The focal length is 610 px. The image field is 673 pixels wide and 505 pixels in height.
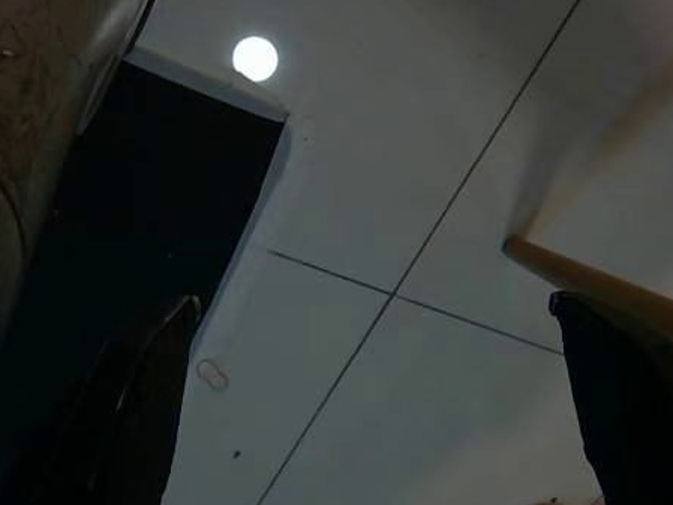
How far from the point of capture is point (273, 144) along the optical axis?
546mm

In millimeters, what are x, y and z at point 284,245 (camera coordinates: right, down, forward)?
(-52, -8, 599)

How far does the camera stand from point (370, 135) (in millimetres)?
559

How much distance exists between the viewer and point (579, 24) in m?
0.535

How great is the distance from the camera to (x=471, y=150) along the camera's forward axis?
23.07 inches

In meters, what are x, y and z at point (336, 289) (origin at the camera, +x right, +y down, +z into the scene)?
(0.000, 0.038, 0.638)

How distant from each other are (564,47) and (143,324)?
1.792 ft

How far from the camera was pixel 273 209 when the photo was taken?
0.578 metres

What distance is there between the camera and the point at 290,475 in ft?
2.466

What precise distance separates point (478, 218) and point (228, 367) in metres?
0.308

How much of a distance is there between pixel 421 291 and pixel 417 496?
31.8 cm

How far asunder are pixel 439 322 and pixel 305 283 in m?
0.163

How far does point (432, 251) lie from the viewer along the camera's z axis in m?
0.634

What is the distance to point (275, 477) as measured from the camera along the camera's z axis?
29.64 inches

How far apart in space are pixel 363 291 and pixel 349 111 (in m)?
0.198

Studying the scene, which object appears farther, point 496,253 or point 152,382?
point 496,253

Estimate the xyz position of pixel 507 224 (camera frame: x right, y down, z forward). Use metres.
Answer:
(0.178, -0.030, 0.632)

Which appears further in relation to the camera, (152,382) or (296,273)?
(296,273)

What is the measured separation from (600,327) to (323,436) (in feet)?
2.187

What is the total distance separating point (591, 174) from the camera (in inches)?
24.18
